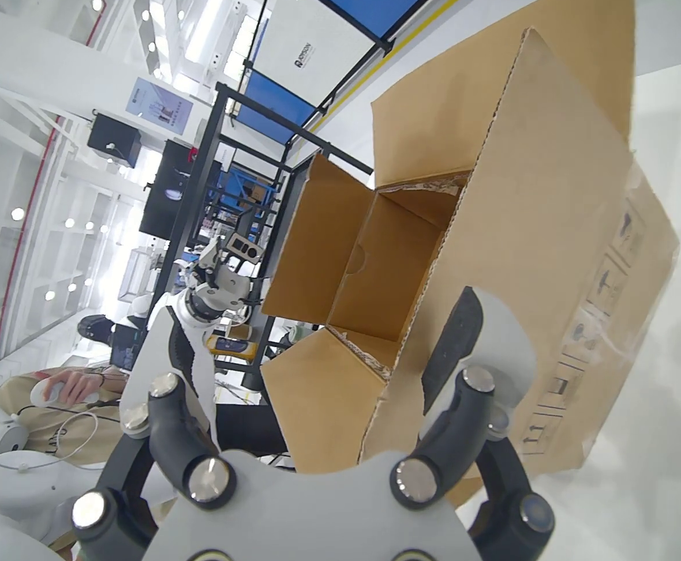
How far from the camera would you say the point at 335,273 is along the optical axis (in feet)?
1.467

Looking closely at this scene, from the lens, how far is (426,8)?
2113 millimetres

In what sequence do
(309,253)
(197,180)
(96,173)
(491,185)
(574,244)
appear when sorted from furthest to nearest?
(96,173)
(197,180)
(309,253)
(574,244)
(491,185)

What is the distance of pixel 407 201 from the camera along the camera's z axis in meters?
0.425

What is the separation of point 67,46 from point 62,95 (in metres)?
0.524

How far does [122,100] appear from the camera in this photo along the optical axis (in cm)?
272.7

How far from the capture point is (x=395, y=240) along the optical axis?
0.468 meters

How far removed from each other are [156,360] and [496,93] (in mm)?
306

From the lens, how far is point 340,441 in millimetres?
253

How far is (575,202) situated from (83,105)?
4.111 metres

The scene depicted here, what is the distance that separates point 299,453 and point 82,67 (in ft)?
13.768

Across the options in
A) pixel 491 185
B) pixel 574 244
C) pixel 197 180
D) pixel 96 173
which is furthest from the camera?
pixel 96 173

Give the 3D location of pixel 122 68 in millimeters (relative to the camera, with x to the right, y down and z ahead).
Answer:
(-2340, -2266, 2675)

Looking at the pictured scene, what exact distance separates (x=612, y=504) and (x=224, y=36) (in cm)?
595.0

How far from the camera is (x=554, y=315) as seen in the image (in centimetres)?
17.6

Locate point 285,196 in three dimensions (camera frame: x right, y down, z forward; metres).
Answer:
(-0.227, -0.328, 1.118)

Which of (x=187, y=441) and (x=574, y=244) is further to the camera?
(x=574, y=244)

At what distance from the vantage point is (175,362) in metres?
0.087

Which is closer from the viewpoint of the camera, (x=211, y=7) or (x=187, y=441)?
(x=187, y=441)

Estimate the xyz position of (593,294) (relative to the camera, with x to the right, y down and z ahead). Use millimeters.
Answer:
(175, 11, 191)

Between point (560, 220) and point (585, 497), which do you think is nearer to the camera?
point (560, 220)

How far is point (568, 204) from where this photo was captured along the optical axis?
152mm

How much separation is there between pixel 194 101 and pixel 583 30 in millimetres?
3916
